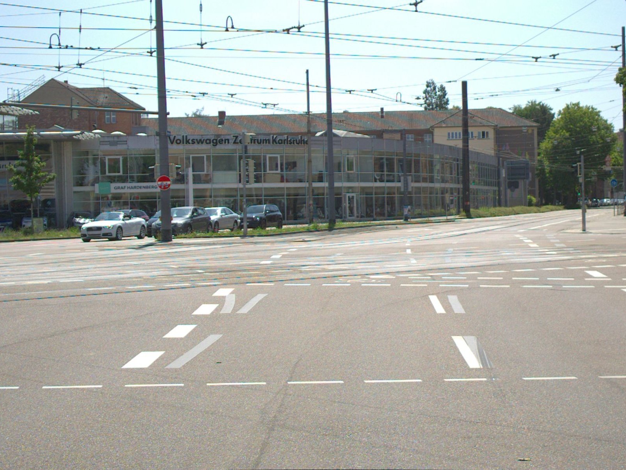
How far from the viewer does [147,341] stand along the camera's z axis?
15490 millimetres

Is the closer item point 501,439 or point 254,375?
point 501,439

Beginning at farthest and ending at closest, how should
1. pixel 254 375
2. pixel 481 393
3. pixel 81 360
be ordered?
pixel 81 360
pixel 254 375
pixel 481 393

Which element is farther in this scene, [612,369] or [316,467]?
[612,369]

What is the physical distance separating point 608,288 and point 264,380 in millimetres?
12331

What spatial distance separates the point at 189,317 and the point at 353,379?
6765 millimetres

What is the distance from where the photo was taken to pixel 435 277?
83.8ft

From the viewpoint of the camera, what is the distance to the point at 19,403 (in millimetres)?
10790

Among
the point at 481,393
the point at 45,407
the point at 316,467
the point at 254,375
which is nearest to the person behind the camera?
the point at 316,467

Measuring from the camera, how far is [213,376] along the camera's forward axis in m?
12.4

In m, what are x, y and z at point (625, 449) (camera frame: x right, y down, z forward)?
(2.01, 1.37, 8.60)

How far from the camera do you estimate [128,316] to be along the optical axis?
1851cm

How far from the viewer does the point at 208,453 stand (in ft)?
27.8

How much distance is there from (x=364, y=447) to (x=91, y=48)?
25.5m

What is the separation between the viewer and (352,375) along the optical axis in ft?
40.8

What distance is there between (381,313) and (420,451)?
10.2 meters

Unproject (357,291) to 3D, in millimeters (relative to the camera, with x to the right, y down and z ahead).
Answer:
(758, 941, 22601)

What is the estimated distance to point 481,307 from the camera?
64.9 feet

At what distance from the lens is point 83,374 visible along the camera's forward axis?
12.6 metres

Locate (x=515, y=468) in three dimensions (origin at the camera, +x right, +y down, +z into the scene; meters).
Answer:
(1.19, 1.37, 7.89)

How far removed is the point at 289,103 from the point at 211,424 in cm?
4718

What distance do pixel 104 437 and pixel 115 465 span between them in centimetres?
102

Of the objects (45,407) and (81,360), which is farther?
(81,360)
